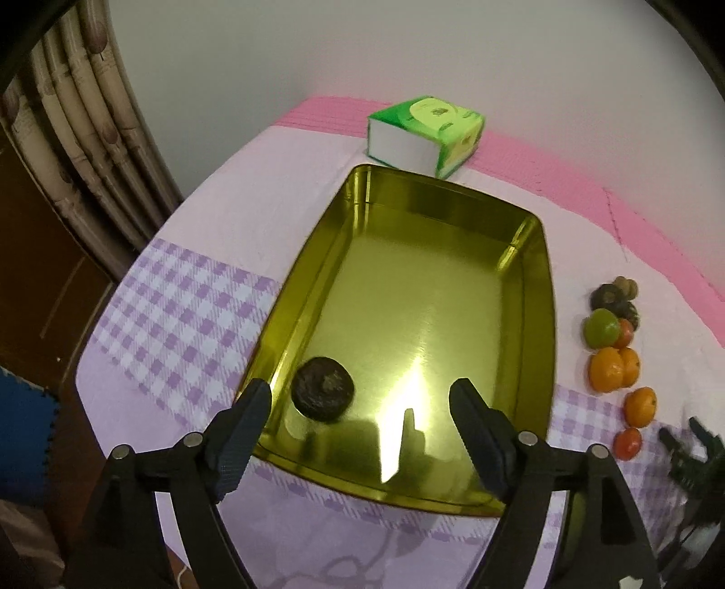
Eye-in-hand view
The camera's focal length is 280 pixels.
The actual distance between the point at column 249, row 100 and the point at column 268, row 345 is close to 61 cm.
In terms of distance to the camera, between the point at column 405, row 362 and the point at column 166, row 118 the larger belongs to the point at column 166, row 118.
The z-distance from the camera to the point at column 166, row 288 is 22 cm.
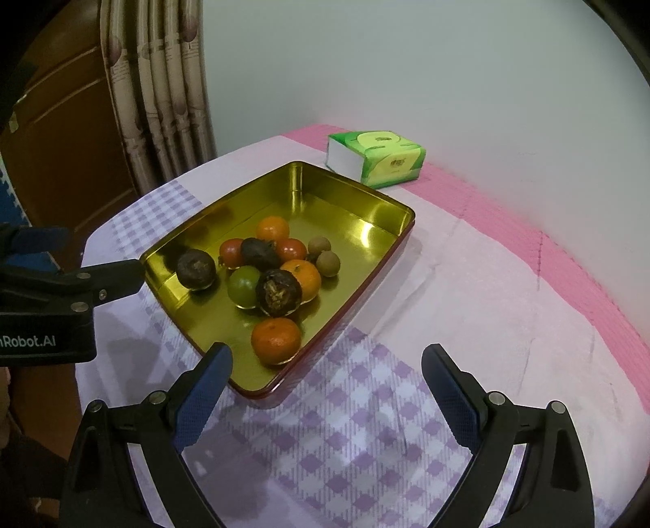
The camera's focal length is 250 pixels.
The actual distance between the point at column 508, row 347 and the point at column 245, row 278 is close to 27 cm.
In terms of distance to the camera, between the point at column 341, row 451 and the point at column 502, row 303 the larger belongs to the point at column 502, row 303.
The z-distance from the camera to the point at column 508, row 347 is 21 cm.
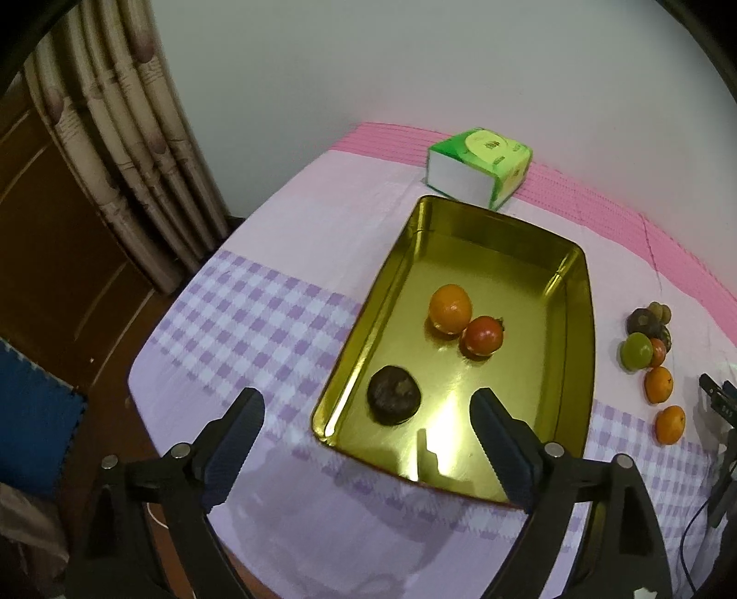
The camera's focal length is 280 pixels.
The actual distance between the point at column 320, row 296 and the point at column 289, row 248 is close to 8 cm.
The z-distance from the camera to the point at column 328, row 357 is 23 cm.
